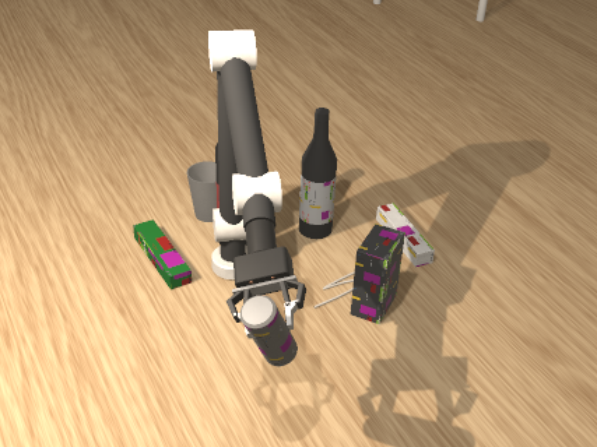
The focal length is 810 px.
Estimate the camera's range to the box located at <413, 240>. No need to be exact. -> 1.8 m
How far is the spot at <280, 233> from where the picture was taken? No need to be exact. -> 1.8 m
Please identify which of the spot at <123, 4> and the spot at <259, 256> is nearest the camera. -> The spot at <259, 256>
Give me the depth of the bottle located at <318, 182>. No need to be exact. -> 1.7 m
distance from camera to the can located at <269, 330>? No need to be exact. -> 1.1 m
Order the spot at <165, 281> and the spot at <241, 179> by distance to the camera: which is closest? -> The spot at <241, 179>
How far away from the viewer does the spot at <34, 249> sit? No need to be exact. -> 1.7 m
